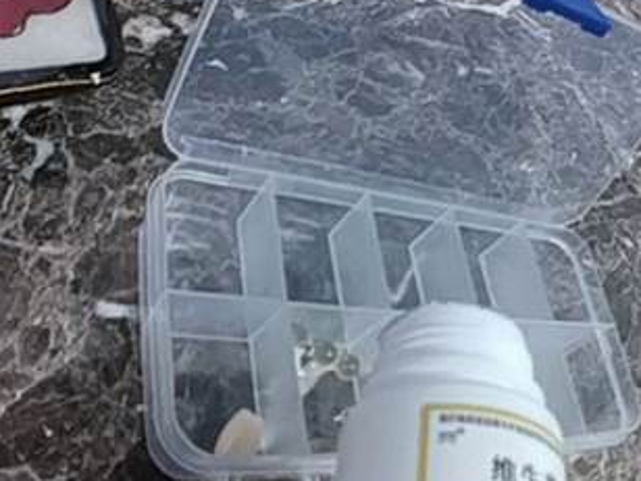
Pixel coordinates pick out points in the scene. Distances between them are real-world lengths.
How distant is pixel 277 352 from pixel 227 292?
0.017 metres

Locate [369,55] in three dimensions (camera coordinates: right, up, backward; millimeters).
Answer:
(10, 38, -144)

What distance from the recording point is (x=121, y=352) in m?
0.141

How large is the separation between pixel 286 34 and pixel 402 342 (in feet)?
0.217

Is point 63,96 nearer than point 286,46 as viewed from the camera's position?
No

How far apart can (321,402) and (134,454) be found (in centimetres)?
4.3

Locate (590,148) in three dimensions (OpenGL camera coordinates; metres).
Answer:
(0.072, 0.024, -0.181)

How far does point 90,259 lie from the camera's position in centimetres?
14.8

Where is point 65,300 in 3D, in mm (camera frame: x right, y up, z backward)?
(-52, -12, -140)

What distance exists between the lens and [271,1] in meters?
0.130

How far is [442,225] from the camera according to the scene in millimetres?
184

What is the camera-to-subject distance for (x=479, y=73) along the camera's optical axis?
0.151 m

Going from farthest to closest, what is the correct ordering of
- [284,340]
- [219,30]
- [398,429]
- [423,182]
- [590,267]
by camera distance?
1. [590,267]
2. [423,182]
3. [284,340]
4. [219,30]
5. [398,429]

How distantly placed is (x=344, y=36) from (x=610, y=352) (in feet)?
0.400

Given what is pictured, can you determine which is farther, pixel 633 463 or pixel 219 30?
pixel 633 463

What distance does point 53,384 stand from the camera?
5.15 inches

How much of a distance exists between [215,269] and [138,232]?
21 mm

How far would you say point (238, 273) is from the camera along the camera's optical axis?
15.4 cm

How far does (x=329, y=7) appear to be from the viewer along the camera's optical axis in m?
0.134

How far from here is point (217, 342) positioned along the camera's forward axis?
14.3 centimetres

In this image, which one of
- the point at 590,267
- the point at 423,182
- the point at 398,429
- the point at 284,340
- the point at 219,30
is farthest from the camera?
the point at 590,267

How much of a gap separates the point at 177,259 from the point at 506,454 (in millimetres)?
84

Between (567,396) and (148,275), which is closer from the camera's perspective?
(148,275)
